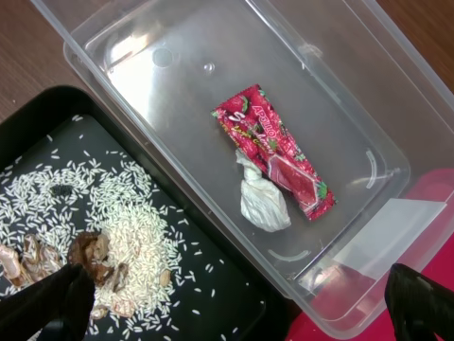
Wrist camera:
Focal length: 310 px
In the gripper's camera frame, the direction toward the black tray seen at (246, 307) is down.
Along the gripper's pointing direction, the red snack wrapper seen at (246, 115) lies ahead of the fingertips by 20.4 cm.
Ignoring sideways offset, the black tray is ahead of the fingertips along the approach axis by 12.4 cm.
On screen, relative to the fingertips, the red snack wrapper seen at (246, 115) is higher.
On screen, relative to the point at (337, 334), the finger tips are higher.
